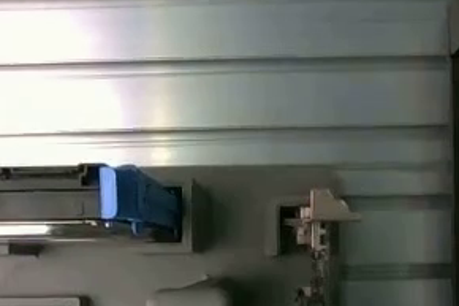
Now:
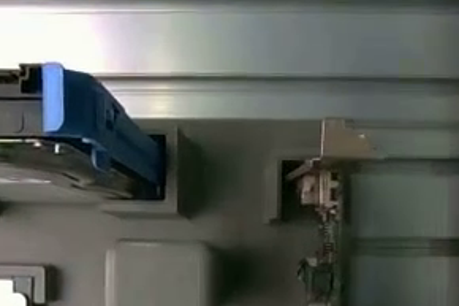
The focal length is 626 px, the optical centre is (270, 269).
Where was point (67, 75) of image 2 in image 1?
[117, 174]
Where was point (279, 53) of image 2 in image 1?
[275, 107]
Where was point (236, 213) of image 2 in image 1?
[241, 247]
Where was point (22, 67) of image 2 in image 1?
[81, 165]
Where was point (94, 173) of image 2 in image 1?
[131, 235]
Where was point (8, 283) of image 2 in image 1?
out of view
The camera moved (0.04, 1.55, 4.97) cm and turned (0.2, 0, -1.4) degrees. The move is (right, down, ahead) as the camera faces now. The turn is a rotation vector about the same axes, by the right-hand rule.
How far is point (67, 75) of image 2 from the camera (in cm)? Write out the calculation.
Match in image 1: (117, 174)
Lens distortion: small
Without the rotation = (117, 174) rotated by (-0.2, 0, 1.4) degrees = (119, 173)
Shift in y = 173 - 75 = 98 px
Pixels from centre = 173 - 269 = -96 px
Depth = (focal length * move down - pixels from centre * move ahead) / shift = (626 * 1.55 - (-96) * 4.97) / 98 = (970.3 - (-477.12)) / 98 = 1447.42 / 98 = 14.8 cm
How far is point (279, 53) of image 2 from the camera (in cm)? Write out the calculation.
Match in image 1: (275, 107)
Lens distortion: small
Without the rotation = (275, 107) rotated by (-0.2, 0, 1.4) degrees = (279, 109)
Shift in y = 109 - 53 = 56 px
Pixels from centre = 109 - 269 = -160 px
Depth = (focal length * move down - pixels from centre * move ahead) / shift = (626 * 1.55 - (-160) * 4.97) / 56 = (970.3 - (-795.2)) / 56 = 1765.5 / 56 = 31.5 cm
